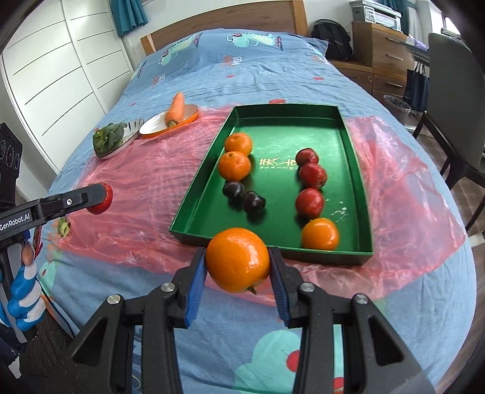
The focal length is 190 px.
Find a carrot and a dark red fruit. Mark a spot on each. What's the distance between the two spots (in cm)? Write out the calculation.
Carrot: pixel (174, 115), depth ≈ 40.4 cm
Dark red fruit: pixel (309, 204), depth ≈ 18.9 cm
Gap across the image ≈ 31.5 cm
Depth gap = 40.4 − 18.9 = 21.5 cm
Straight-line distance = √(gap across the image² + depth gap²) = √(31.5² + 21.5²) = 38.1 cm
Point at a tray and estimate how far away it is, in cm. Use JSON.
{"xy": [280, 130], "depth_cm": 32.0}
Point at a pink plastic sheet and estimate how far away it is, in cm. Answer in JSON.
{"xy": [125, 226], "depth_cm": 25.3}
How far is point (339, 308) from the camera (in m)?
0.062
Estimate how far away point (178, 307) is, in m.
0.067
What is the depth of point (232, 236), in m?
0.107
